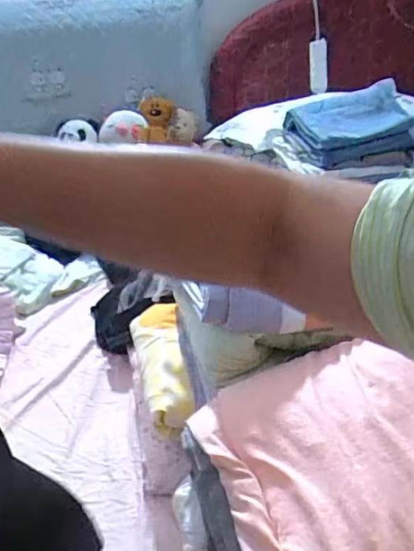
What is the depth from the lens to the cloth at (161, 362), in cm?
75.4
